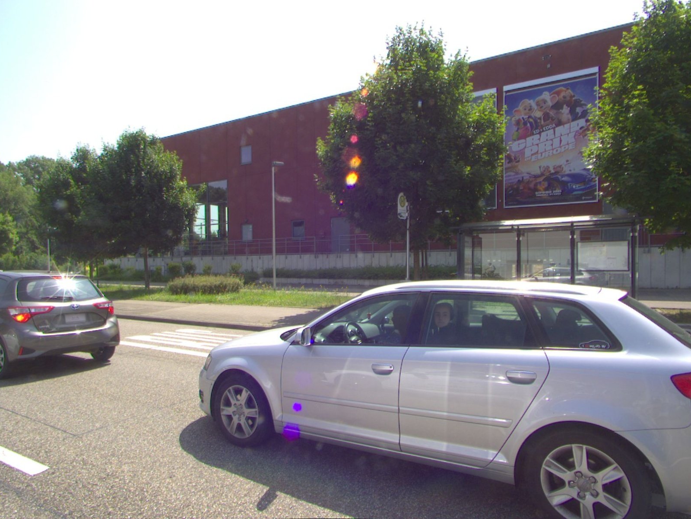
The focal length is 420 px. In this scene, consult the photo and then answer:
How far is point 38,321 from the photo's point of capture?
5829 millimetres

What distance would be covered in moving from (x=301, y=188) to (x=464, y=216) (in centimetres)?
1896

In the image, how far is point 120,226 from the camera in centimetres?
2011

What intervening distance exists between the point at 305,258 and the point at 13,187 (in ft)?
256

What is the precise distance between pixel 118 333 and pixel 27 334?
1.28 meters

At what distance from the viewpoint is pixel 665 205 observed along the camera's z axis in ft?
32.4

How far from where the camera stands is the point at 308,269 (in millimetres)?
27785

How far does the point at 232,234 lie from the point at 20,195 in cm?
6540

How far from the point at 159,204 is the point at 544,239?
65.1 ft

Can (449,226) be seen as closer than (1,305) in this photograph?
No

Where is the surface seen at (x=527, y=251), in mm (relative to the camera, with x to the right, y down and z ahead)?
(9051, -360, 21675)

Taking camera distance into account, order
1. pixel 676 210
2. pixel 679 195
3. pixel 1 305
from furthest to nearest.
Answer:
pixel 676 210 → pixel 679 195 → pixel 1 305

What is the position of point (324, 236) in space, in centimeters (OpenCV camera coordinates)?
(-149, -149, 2919)

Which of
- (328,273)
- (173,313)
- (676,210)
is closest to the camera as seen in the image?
(676,210)

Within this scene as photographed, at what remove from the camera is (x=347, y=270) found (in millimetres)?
25851

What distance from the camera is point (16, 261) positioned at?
65786mm

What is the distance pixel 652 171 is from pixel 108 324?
1152 cm

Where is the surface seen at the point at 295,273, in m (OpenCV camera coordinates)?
(-3.28, 0.85, 27.36)

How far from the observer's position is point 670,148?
10146mm

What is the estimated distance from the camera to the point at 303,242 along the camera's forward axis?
30.1 m

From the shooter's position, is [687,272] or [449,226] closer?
[449,226]

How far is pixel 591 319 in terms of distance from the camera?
8.58 feet
